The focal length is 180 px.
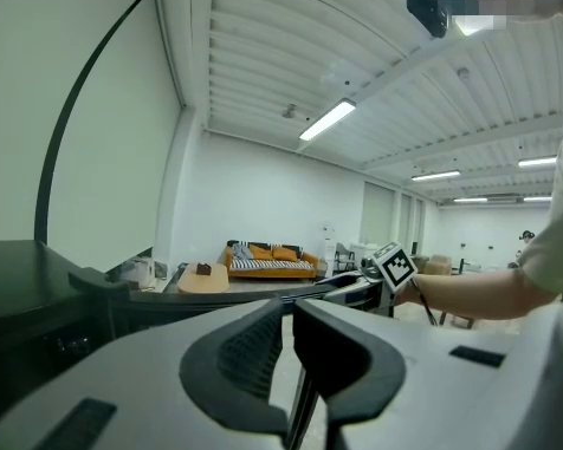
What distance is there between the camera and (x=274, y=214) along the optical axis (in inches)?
152.27

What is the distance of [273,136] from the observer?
3561mm

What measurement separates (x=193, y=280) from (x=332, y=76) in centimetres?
281.1

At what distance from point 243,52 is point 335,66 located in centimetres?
104.9

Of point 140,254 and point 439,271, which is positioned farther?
point 439,271

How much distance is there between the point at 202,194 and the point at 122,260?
2.228 meters

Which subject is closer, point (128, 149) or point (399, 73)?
point (128, 149)

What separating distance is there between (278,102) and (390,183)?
4541 millimetres

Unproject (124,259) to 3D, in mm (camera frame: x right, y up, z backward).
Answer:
(-1435, -335, -1342)

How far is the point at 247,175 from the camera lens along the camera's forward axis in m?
3.604

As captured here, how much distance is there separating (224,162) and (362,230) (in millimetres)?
4036

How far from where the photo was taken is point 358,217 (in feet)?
15.495

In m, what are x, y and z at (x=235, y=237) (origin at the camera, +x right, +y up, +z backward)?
(-0.933, -0.272, -3.620)

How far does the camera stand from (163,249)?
221.7 cm

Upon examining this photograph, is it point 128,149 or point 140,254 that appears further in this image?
point 140,254

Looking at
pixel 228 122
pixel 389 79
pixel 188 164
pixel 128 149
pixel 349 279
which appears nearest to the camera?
pixel 349 279

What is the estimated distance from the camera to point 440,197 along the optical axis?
476.0 cm

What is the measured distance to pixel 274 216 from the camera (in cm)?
387.2

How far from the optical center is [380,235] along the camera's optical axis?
512.7 centimetres

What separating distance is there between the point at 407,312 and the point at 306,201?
2.979 metres

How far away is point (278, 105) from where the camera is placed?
8.161ft

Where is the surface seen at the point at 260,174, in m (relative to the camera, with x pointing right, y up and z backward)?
(-0.444, 1.080, -3.691)

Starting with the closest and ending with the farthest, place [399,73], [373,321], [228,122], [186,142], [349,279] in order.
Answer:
[373,321] < [349,279] < [399,73] < [186,142] < [228,122]
